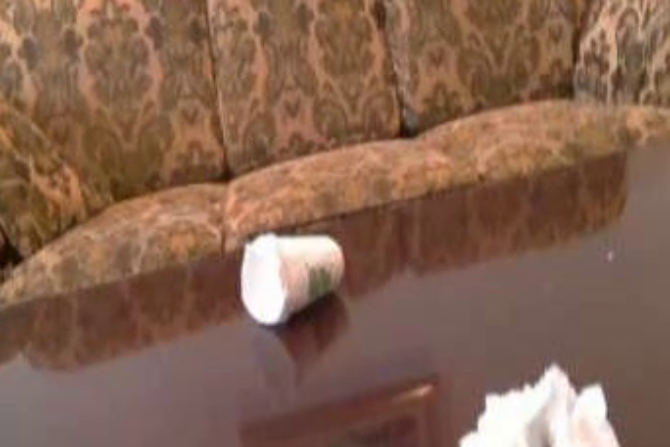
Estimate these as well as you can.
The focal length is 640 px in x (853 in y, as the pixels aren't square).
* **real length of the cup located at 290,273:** 109 mm
